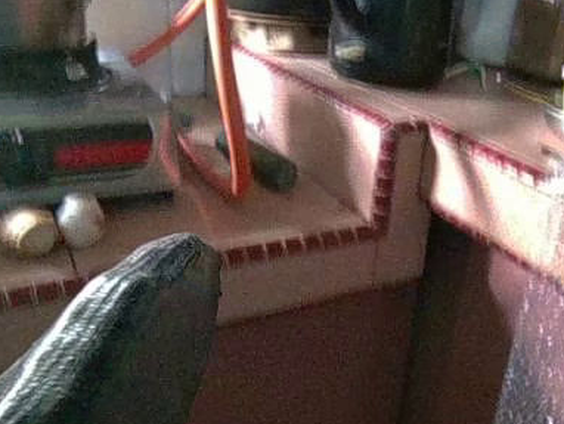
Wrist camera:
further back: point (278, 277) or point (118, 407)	point (278, 277)
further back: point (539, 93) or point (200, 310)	point (539, 93)
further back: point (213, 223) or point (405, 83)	point (405, 83)
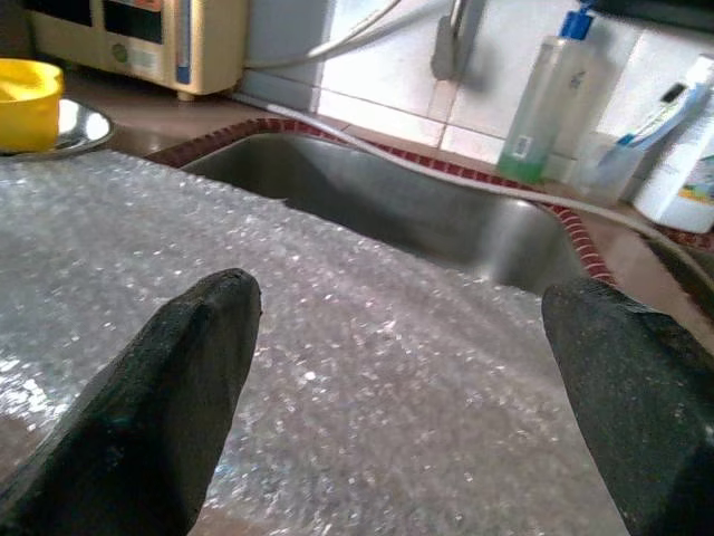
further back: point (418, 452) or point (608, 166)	point (608, 166)
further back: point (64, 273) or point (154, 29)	point (154, 29)
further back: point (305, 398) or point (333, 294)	point (333, 294)
